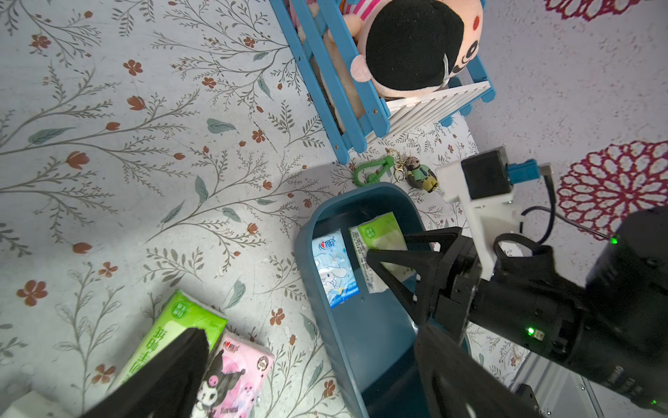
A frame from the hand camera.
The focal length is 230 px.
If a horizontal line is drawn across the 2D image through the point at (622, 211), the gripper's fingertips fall below it.
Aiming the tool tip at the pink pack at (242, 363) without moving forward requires 7 cm to the left and 12 cm down.
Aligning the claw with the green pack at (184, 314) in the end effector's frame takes 11 cm to the left and 8 cm down.
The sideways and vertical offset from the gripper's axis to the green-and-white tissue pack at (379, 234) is 7 cm to the right and 6 cm down.
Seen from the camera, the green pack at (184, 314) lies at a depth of 20 cm.
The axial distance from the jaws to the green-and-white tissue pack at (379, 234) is 17 cm.
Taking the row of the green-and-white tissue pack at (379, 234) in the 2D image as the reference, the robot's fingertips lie below it.
